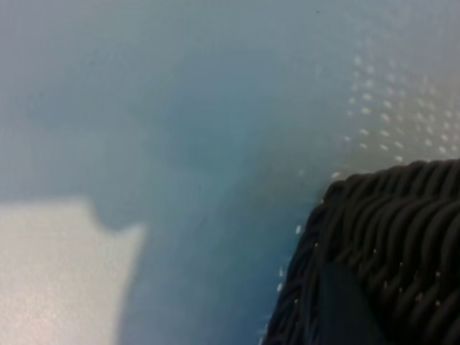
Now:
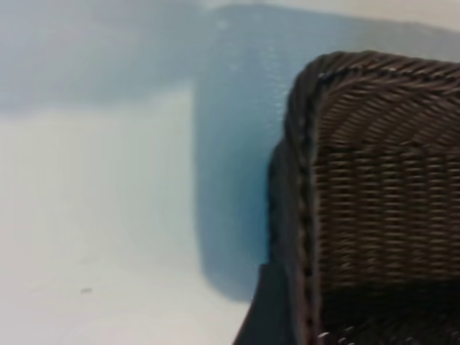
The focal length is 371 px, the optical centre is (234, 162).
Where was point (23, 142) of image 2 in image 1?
out of view
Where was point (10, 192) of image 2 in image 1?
out of view
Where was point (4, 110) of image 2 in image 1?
out of view
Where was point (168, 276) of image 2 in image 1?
out of view
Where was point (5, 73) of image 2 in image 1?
out of view
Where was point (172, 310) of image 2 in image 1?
out of view
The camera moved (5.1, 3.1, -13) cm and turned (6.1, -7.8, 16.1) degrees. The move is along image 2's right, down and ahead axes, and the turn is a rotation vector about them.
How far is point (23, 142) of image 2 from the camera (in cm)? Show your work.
Match in image 1: out of view, so can't triangulate
Depth by eye: about 21.0 cm
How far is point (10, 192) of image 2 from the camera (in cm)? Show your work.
Match in image 1: out of view, so can't triangulate
Depth by eye: about 20.8 cm
